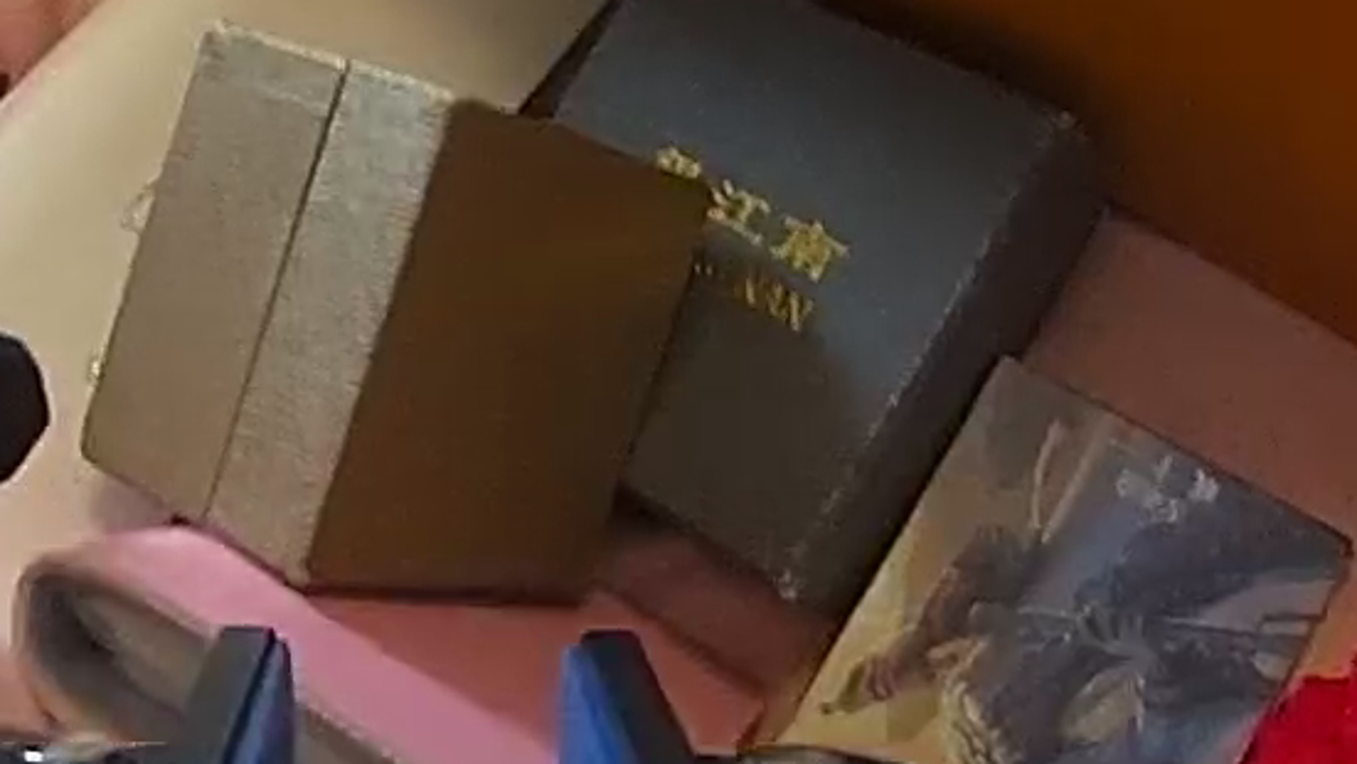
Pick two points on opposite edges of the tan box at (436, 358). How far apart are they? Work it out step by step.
Actual size ≈ 7.0 cm
Edges: (134, 257), (636, 425)
Size in the image = √((636 − 134)² + (425 − 257)²) = 529 px
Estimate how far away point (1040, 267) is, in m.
0.249
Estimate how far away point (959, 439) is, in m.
0.246
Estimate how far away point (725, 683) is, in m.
0.253
